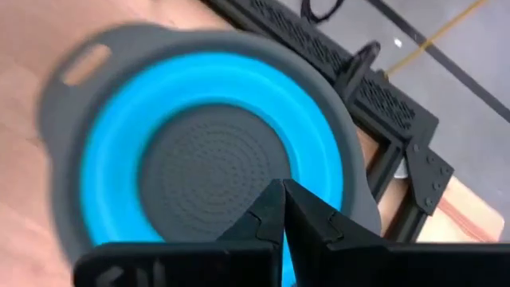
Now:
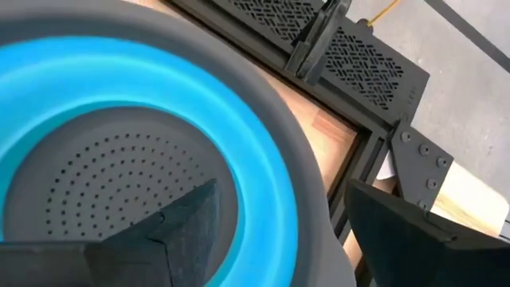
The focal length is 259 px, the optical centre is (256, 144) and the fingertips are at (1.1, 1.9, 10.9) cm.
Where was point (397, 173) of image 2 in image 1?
[410, 174]
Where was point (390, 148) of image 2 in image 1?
[405, 155]
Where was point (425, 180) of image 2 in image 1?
[431, 182]
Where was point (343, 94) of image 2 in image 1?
[371, 113]
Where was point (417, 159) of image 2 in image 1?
[426, 166]
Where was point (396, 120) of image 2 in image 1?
[409, 135]
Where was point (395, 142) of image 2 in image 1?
[409, 151]
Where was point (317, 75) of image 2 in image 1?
[353, 98]
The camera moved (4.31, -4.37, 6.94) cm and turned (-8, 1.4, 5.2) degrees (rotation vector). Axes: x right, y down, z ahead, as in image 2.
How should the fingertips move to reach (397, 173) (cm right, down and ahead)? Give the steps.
Same point in image 1: (410, 174)
Lens distortion: small
With the camera's turn undone = (410, 174) rotated by (8, -1.4, -5.2) degrees = (402, 124)
Disparity in y = 124 - 173 = -49 px
Pixels from centre = 124 - 144 = -20 px
Depth = (focal length × move down - pixels from centre × move ahead) / disparity = (259 × (-4.37) - (-20) × 6.94) / (-49) = (-1131.83 - (-138.8)) / (-49) = -993.03 / (-49) = 20.3 cm
Right of the camera = (x - centre x) × depth / focal length = (397 - 256) × 20.3 / 259 = 11.1 cm
Down from the camera = (y - centre y) × depth / focal length = (173 - 144) × 20.3 / 259 = 2.3 cm
From the fingertips = (right, down, depth) - fingertips = (11.1, 2.3, 20.3) - (1.1, 1.9, 10.9) = (10.0, 0.4, 9.4) cm
Between the fingers? no
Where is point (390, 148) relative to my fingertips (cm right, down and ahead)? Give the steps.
Same point in image 1: (405, 155)
Lens distortion: small
With the camera's turn undone = (405, 155) rotated by (8, -1.4, -5.2) degrees = (396, 106)
Disparity in y = 106 - 148 = -42 px
Pixels from centre = 106 - 144 = -38 px
Depth = (focal length × move down - pixels from centre × move ahead) / disparity = (259 × (-4.37) - (-38) × 6.94) / (-42) = (-1131.83 - (-263.72)) / (-42) = -868.11 / (-42) = 20.7 cm
Right of the camera = (x - centre x) × depth / focal length = (390 - 256) × 20.7 / 259 = 10.7 cm
Down from the camera = (y - centre y) × depth / focal length = (148 - 144) × 20.7 / 259 = 0.3 cm
From the fingertips = (right, down, depth) - fingertips = (10.7, 0.3, 20.7) - (1.1, 1.9, 10.9) = (9.6, -1.6, 9.8) cm
Between the fingers? no
